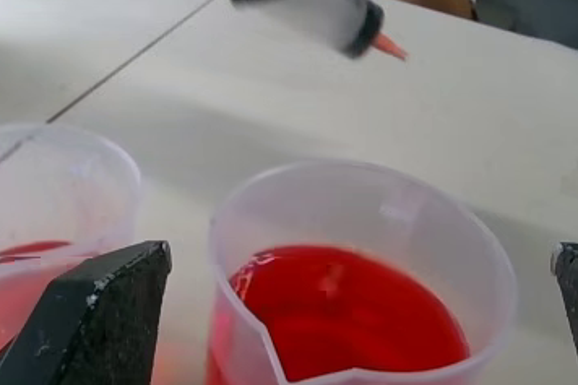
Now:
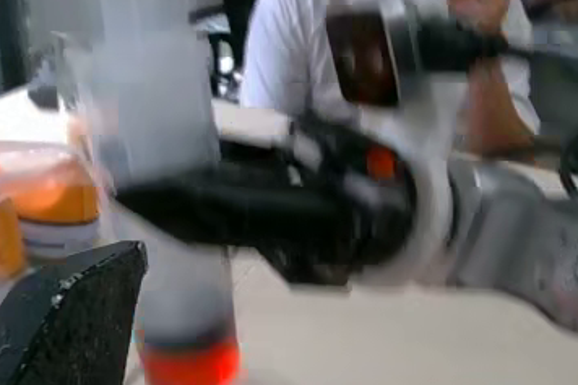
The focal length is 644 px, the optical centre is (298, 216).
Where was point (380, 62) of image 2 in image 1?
out of view
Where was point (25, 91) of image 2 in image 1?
out of view
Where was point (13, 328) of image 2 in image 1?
on the gripper
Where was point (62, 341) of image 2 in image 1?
on the gripper
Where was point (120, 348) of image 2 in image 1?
on the gripper
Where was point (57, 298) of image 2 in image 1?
on the gripper
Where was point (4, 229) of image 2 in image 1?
out of view
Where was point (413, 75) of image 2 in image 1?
out of view
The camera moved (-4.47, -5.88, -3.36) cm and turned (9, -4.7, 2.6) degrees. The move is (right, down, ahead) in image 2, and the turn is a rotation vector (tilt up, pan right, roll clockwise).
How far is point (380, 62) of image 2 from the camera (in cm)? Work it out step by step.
In image 1: out of view, so can't triangulate
Depth: about 23.6 cm
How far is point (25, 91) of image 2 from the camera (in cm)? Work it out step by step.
In image 1: out of view, so can't triangulate
Depth: about 76.9 cm
